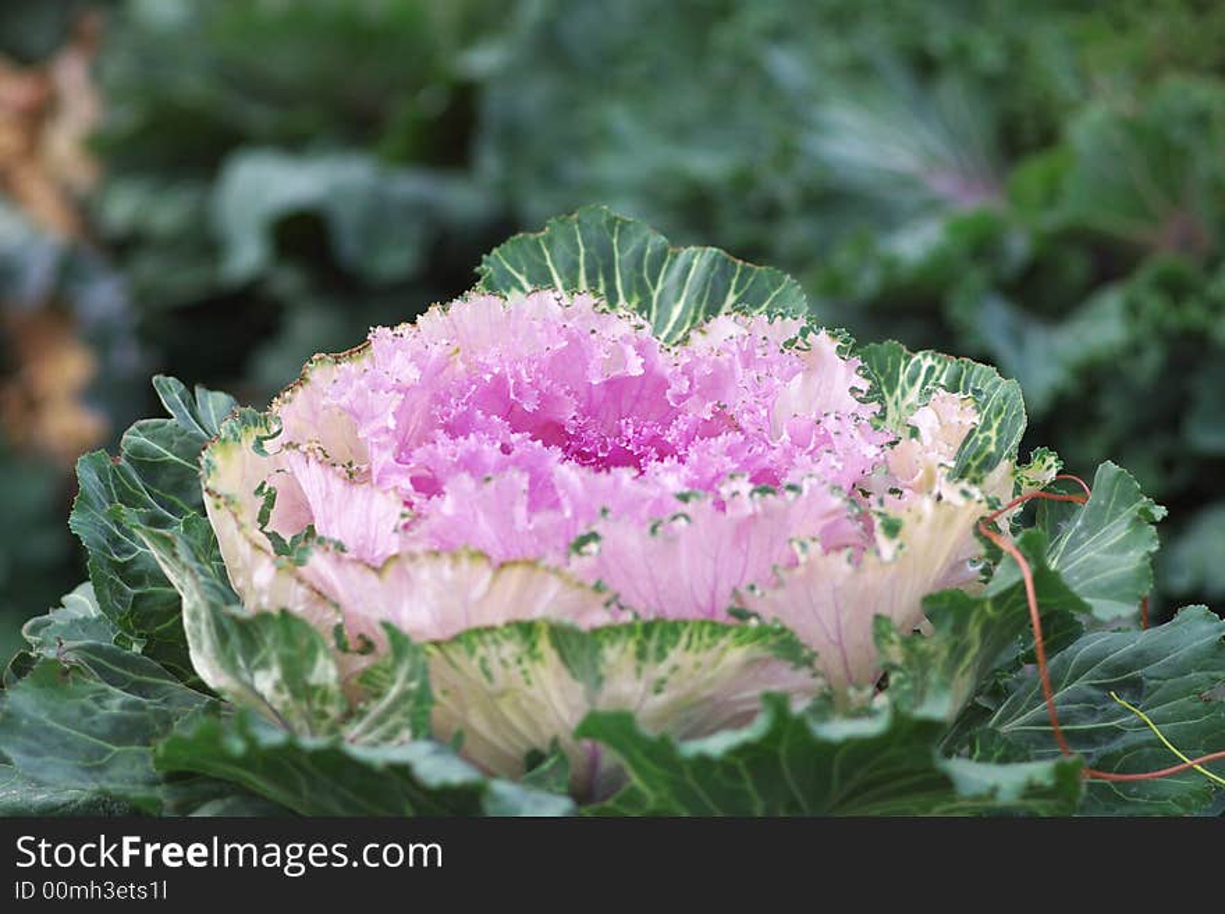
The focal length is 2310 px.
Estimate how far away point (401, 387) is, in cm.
59.3
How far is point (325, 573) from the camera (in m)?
0.550
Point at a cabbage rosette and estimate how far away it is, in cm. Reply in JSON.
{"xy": [597, 520], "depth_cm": 54.5}
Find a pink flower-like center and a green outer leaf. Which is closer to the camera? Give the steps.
Pink flower-like center: at (606, 427), depth: about 62.5 cm
Green outer leaf: at (820, 770), depth: about 52.8 cm
Comparison: 52.8 < 62.5
Closer: green outer leaf
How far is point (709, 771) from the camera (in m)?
0.520
